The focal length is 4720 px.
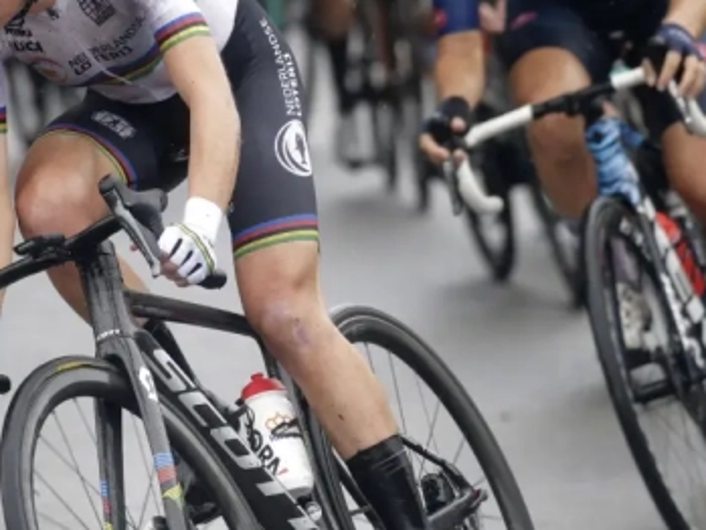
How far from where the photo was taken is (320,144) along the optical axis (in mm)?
25684

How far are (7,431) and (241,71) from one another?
6.61 feet

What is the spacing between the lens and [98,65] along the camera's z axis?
9990 millimetres

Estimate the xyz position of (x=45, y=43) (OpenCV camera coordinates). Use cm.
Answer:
(-65, -46, 989)

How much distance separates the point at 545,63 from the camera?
1306cm

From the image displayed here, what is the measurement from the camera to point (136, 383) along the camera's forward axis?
29.7 ft

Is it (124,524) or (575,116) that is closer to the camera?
(124,524)

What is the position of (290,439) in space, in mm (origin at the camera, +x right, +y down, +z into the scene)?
(-131, 366, 9858)

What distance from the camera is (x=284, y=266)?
9798 millimetres

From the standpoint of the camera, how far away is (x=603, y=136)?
1236cm

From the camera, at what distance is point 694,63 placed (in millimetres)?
12061

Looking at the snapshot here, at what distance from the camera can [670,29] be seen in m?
12.2

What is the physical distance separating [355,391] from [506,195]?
29.9ft

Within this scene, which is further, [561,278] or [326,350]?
[561,278]

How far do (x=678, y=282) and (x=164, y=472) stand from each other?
3689 mm

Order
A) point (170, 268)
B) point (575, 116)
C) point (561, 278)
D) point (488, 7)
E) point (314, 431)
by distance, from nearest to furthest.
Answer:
point (170, 268) < point (314, 431) < point (575, 116) < point (488, 7) < point (561, 278)

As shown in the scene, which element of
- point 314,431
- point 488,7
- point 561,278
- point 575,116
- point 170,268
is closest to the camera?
point 170,268

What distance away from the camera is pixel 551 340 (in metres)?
18.1

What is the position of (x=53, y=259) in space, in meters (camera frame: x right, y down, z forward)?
(-0.58, -0.01, 9.13)

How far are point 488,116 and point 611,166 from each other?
7207 millimetres

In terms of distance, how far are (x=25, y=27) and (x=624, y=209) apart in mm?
2843

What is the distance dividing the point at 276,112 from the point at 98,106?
0.41 metres

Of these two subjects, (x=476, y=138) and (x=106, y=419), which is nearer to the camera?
(x=106, y=419)
